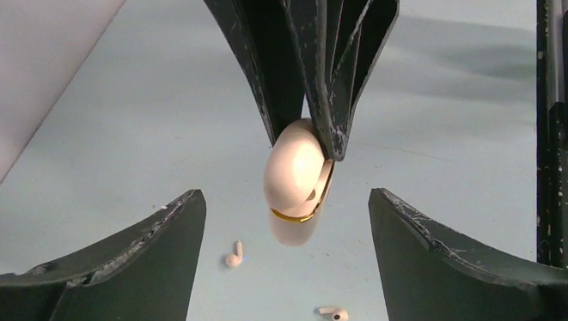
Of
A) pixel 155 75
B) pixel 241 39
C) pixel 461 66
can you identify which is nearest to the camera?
pixel 241 39

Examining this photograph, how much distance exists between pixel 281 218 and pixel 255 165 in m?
0.342

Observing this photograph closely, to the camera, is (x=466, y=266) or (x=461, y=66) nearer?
(x=466, y=266)

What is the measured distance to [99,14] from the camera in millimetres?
659

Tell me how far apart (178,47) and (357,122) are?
13.04 inches

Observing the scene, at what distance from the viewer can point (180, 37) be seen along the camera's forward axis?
0.631 meters

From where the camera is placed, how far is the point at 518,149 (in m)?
0.453

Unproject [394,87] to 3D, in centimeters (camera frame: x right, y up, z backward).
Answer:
(15.8, 10.5, -52.1)

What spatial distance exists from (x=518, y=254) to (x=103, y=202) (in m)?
0.514

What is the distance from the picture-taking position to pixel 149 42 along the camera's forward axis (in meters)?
0.636

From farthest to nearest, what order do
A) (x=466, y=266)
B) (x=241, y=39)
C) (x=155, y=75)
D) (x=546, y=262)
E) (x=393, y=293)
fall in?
(x=155, y=75) → (x=546, y=262) → (x=241, y=39) → (x=393, y=293) → (x=466, y=266)

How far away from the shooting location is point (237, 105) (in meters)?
0.546

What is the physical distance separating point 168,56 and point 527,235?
56.8cm

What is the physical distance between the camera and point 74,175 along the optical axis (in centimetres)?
53.1

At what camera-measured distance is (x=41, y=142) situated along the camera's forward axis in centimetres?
56.9

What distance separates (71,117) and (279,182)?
550 mm

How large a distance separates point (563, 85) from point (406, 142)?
0.225 metres

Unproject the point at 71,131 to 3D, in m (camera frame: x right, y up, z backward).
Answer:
(-0.326, 0.044, -0.569)

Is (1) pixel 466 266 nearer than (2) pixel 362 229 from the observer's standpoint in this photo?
Yes

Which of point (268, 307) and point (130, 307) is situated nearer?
point (130, 307)

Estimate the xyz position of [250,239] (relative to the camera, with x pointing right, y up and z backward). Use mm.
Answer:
(-40, -96, -451)

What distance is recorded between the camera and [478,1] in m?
0.572

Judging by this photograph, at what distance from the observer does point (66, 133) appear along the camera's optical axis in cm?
57.0
